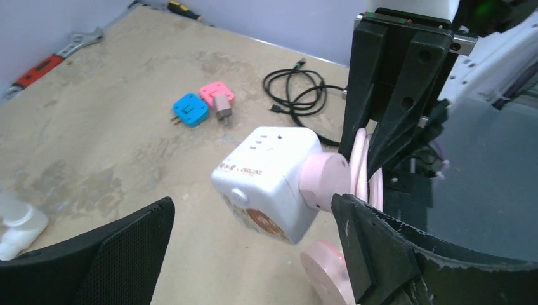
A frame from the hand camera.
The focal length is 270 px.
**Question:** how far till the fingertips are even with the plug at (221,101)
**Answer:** Approximately 34.5 cm.

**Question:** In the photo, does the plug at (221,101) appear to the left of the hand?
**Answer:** Yes.

